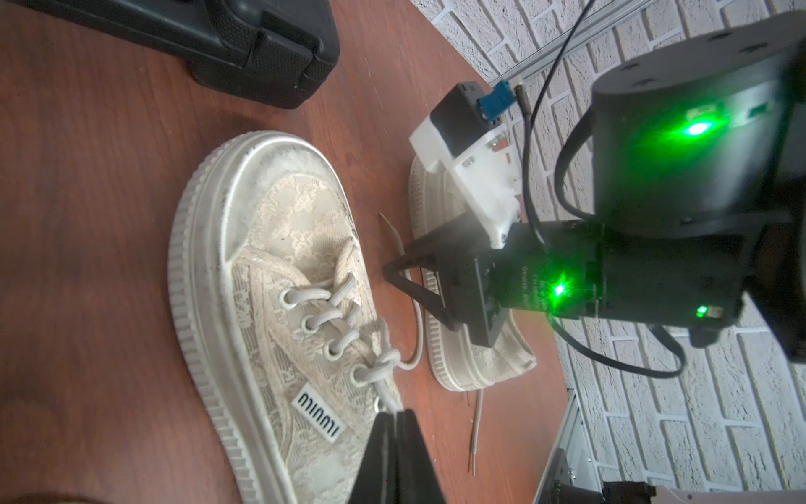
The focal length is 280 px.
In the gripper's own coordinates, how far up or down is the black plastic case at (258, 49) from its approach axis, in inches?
4.5 in up
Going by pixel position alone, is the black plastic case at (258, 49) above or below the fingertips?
above
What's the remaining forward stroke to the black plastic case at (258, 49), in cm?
11.6 cm
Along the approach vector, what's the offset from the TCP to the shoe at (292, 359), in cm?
3.0 cm
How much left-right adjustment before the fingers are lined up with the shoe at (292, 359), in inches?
1.8 in to the left
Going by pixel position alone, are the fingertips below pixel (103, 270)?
yes
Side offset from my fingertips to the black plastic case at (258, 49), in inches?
2.8 in to the left
